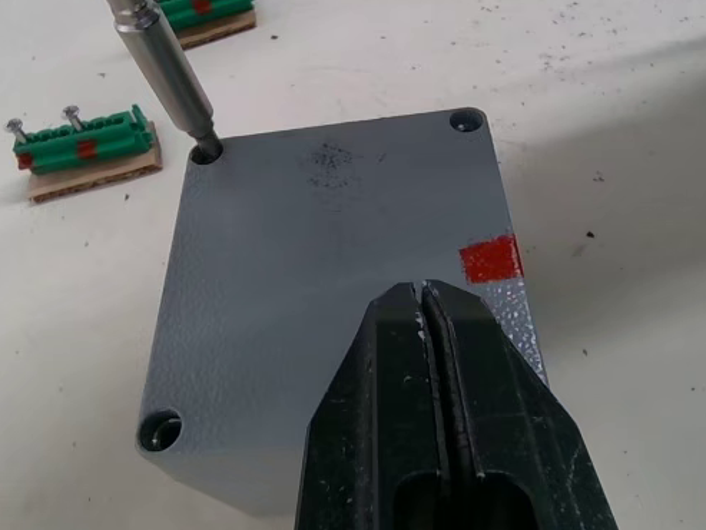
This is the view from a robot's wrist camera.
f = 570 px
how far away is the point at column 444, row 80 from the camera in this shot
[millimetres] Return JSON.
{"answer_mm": 220}
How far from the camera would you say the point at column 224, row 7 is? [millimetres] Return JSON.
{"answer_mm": 248}
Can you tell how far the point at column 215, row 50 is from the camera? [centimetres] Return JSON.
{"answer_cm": 24.9}
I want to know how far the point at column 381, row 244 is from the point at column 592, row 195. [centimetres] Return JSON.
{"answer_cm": 10.1}
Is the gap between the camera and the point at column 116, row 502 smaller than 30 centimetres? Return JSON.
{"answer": true}
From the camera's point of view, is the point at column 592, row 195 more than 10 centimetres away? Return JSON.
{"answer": true}
